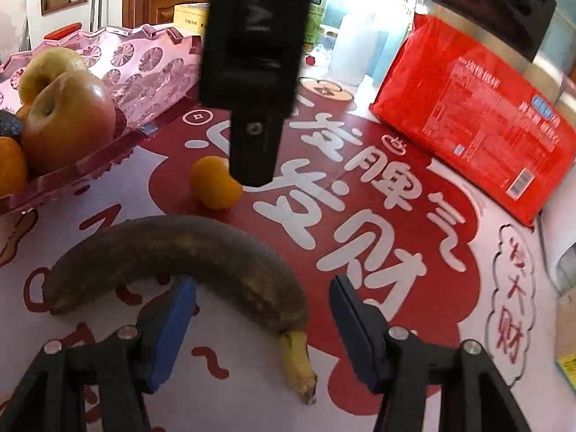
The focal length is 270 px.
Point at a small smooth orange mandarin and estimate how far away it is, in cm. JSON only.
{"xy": [215, 183], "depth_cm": 15.8}
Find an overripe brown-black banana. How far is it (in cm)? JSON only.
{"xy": [182, 253], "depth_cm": 12.0}
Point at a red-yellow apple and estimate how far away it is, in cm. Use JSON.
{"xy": [68, 121], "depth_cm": 11.1}
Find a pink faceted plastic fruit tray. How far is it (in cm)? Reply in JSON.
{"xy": [154, 49], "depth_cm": 21.8}
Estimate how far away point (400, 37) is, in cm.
39.6
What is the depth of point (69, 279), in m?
0.103
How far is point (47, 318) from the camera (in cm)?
10.4
